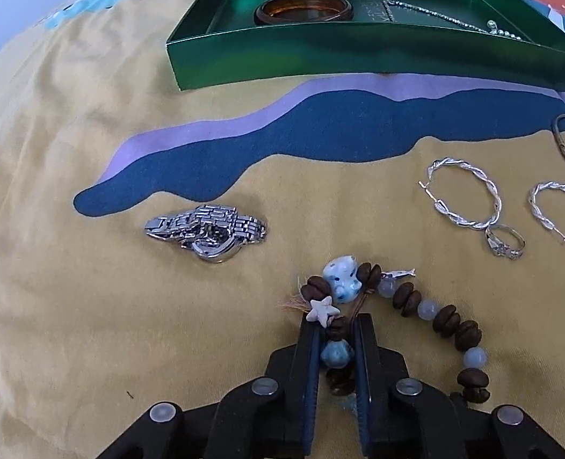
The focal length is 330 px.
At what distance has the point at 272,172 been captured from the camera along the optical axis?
0.470 ft

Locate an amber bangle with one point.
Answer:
(302,10)

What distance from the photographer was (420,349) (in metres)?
0.097

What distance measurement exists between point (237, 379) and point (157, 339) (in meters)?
0.035

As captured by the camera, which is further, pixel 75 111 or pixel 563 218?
pixel 75 111

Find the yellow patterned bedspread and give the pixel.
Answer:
[33, 327]

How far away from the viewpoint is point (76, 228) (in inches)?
5.78

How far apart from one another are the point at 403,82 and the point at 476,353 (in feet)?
0.505

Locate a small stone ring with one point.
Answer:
[504,241]

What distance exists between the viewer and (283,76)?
0.597ft

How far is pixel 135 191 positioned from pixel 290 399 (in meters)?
0.122

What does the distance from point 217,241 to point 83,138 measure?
136 millimetres

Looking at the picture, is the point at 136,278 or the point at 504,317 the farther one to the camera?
the point at 136,278

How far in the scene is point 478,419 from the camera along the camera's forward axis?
0.061 m

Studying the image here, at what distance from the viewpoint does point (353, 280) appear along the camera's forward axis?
0.113 m

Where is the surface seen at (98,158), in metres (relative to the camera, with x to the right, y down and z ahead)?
(-0.110, -0.041, 0.170)

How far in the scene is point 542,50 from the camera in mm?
144

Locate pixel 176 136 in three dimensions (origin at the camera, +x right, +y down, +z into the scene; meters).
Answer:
(-0.058, -0.049, 0.166)

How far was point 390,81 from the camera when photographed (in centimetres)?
17.3

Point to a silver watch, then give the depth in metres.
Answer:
[208,231], 0.132 metres

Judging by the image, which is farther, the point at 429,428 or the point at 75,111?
the point at 75,111

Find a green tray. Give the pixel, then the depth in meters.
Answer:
[372, 55], 0.169 meters

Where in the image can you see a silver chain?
(442, 16)
